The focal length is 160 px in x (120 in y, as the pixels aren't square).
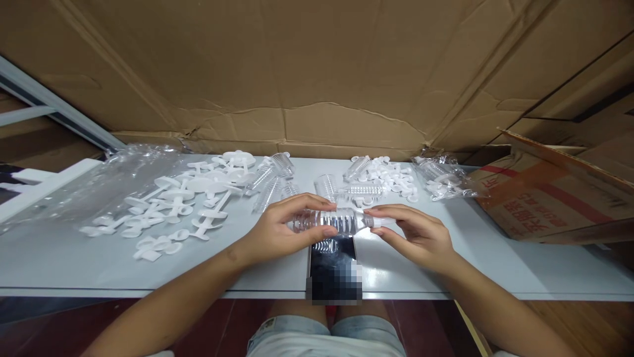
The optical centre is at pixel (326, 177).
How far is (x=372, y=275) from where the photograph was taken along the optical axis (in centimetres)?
25.4

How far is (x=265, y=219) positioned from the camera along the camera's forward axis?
170 millimetres

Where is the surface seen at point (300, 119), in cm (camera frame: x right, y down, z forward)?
(-6.6, -19.4, 39.4)

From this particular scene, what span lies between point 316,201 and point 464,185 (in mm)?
420

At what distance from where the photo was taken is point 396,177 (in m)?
0.40

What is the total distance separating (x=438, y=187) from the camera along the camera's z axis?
1.236 ft

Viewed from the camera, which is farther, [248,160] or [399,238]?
[248,160]

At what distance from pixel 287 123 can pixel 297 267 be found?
1.341 feet

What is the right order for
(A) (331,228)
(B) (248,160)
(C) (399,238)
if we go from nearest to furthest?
1. (A) (331,228)
2. (C) (399,238)
3. (B) (248,160)

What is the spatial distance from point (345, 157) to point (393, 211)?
32.8cm

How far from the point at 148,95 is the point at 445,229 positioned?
25.78 inches

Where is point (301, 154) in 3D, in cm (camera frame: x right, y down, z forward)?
(-7.4, -9.2, 46.5)

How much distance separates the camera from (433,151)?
0.45 metres

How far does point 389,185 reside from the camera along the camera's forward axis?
0.38 metres

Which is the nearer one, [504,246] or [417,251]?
[417,251]

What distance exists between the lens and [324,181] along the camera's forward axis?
1.177 ft

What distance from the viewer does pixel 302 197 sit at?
171 mm

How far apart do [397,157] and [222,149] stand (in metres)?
0.52

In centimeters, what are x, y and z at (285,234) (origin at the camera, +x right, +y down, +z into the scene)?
(-4.2, 7.8, 16.1)

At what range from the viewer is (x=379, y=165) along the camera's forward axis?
43.7 cm

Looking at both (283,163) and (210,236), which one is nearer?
(210,236)

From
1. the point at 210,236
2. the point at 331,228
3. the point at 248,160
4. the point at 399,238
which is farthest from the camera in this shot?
the point at 248,160

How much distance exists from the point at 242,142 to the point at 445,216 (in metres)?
0.56
